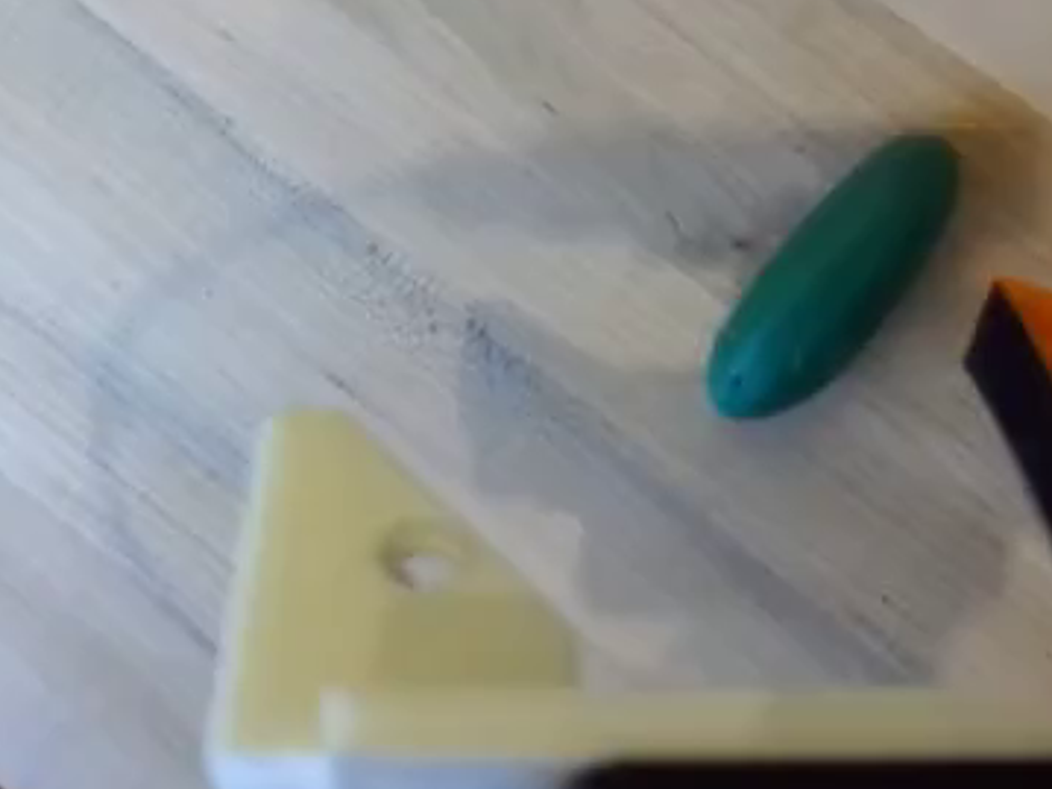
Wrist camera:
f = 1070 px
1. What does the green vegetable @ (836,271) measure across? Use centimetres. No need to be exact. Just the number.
3
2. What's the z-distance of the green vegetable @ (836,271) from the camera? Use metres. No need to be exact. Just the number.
0.27
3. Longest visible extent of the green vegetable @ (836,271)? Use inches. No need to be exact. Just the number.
4
